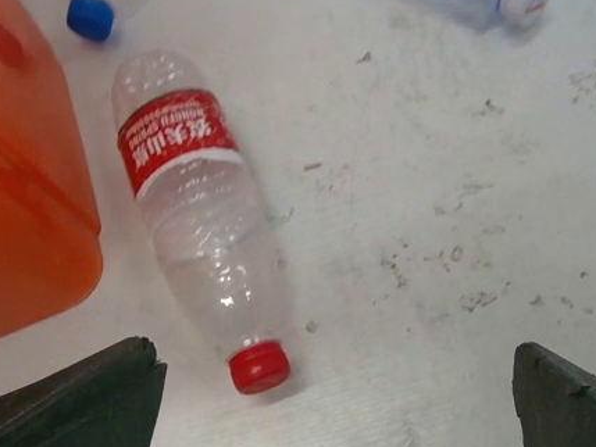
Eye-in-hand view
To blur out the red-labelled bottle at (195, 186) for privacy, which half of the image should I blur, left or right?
left
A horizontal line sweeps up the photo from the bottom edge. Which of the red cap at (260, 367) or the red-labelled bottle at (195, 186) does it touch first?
the red cap
